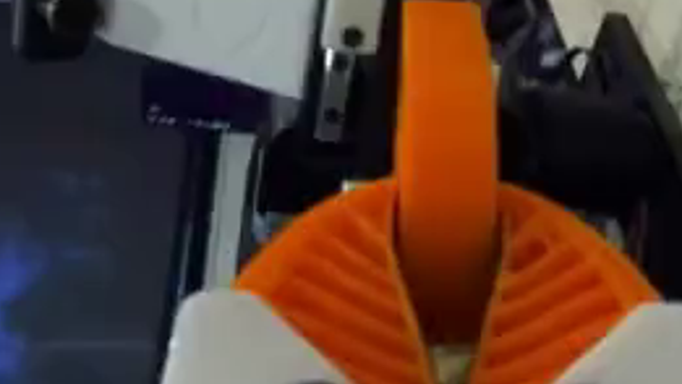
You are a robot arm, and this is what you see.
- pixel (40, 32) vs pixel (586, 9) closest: pixel (40, 32)
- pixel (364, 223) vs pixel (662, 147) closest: pixel (364, 223)
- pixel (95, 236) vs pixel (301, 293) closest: pixel (301, 293)
